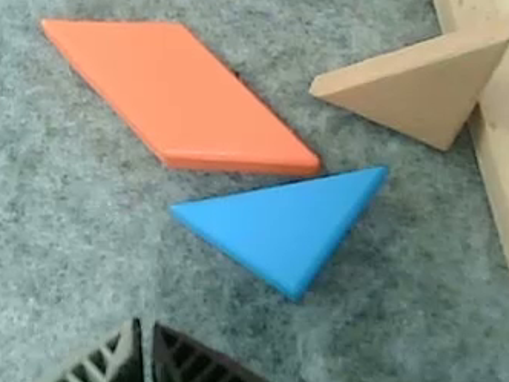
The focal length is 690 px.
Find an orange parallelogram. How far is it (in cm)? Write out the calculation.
Position in the image: (193, 114)
Edges: (139, 137), (216, 59)
Size in pixels = √((216 - 139)² + (137 - 59)²) = 110 px
Physical size ≈ 2.6 cm
Depth = focal length × physical size / size in pixels = 690 × 2.6 / 110 = 16.3 cm
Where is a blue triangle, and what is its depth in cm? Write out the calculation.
Position in the image: (282, 230)
Edges: (279, 186), (299, 298)
Size in pixels = √((299 - 279)² + (298 - 186)²) = 114 px
Physical size ≈ 2.4 cm
Depth = focal length × physical size / size in pixels = 690 × 2.4 / 114 = 14.5 cm
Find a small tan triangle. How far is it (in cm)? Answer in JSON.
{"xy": [419, 91], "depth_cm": 14.6}
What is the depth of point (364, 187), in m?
0.148
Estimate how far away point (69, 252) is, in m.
0.160
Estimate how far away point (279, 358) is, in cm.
15.0
